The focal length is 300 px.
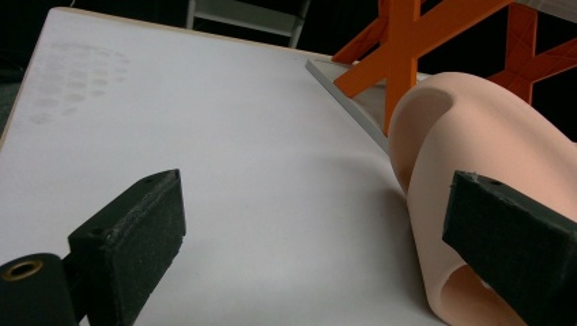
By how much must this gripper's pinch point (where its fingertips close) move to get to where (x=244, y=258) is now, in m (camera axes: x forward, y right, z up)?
(0.039, -0.033, -0.043)

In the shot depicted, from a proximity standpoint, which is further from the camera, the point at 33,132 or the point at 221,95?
the point at 221,95

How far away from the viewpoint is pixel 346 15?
2462 mm

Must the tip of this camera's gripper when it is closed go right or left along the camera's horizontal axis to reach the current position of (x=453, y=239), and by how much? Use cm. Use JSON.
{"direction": "right", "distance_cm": 4.2}

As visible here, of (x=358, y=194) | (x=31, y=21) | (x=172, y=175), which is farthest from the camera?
(x=31, y=21)

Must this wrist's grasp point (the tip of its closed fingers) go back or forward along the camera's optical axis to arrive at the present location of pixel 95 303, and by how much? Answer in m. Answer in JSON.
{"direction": "back", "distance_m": 0.052}

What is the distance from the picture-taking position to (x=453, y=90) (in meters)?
0.171

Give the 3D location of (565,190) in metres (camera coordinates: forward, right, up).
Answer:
(0.127, 0.121, -0.012)

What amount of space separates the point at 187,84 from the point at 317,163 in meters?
0.141

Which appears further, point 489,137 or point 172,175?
point 489,137

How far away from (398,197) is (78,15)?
14.55 inches

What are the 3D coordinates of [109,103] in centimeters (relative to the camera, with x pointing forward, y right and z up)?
(21.1, -12.8, 4.2)

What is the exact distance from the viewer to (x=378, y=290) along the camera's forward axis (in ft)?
0.539

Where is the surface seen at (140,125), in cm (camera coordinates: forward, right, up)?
(20.4, -10.2, 2.6)

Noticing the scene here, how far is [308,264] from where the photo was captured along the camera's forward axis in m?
0.162

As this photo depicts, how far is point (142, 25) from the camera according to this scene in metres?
0.348

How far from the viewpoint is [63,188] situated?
14.8cm

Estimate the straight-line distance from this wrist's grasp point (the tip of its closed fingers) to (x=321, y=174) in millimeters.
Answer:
120

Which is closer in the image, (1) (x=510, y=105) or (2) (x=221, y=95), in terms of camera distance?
(1) (x=510, y=105)

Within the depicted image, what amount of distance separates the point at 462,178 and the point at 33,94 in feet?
0.825

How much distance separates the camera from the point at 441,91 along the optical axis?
17.5 cm

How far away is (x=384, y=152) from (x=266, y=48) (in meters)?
0.242

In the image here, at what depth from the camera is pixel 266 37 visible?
7.818ft

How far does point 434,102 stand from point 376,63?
139 mm

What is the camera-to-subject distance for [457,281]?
16.2 centimetres

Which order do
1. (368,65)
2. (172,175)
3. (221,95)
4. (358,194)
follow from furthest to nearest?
1. (368,65)
2. (221,95)
3. (358,194)
4. (172,175)

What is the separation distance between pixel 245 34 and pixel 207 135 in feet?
7.685
